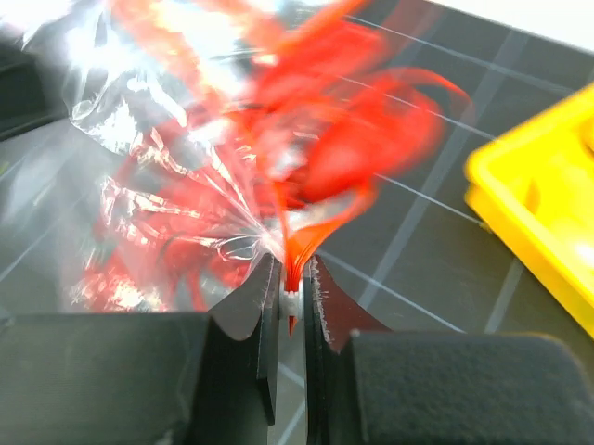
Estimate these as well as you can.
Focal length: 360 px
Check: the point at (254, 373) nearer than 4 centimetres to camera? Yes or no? No
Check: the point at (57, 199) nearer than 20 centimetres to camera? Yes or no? No
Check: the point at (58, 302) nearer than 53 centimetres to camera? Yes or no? Yes
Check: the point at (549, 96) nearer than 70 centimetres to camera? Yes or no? Yes
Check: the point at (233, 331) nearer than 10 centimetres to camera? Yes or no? Yes
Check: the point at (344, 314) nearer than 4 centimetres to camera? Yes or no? No
